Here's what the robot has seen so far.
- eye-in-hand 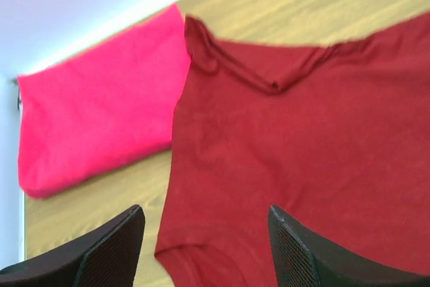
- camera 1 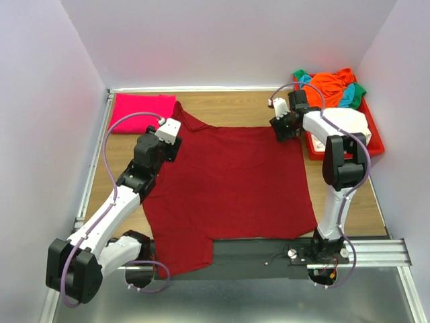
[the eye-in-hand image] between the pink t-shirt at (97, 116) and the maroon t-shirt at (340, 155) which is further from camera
The pink t-shirt
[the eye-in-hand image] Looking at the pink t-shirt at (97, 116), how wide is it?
261 millimetres
